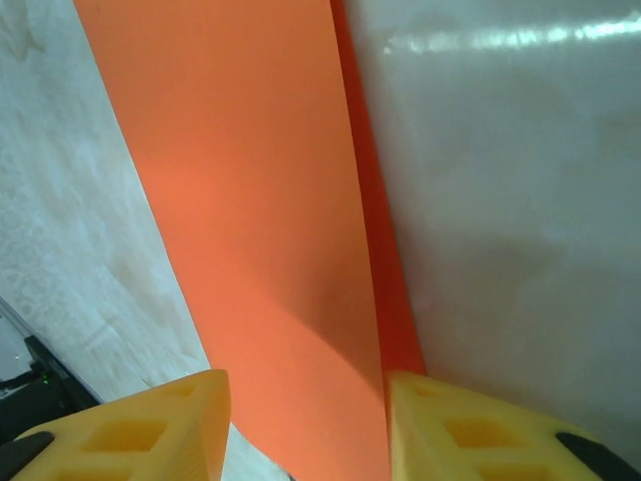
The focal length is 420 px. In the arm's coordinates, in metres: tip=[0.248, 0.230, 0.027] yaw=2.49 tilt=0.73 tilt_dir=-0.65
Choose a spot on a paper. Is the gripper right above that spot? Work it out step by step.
Paper: pixel (250, 186)
Going straight down, the gripper lands at: (345, 354)
Gap right in the image ≈ -0.030 m
Gap up in the image ≈ 0.038 m
Image right, in the arm's axes = (cos(yaw), sin(yaw)) = (cos(2.49), sin(2.49)) = (-0.795, 0.606)
Image up, in the arm's axes = (-sin(yaw), cos(yaw)) = (-0.606, -0.795)
Move = gap right × image right + gap up × image up = -0.030 × (-0.795, 0.606) + 0.038 × (-0.606, -0.795) = (0.001, -0.048) m
Target = tip + move = (0.248, 0.230) + (0.001, -0.048) = (0.249, 0.182) m
Distance to move = √(0.001² + (-0.048)²) = 0.048 m
Lined up (within 0.02 m)? 0.048 ≥ 0.02, so no
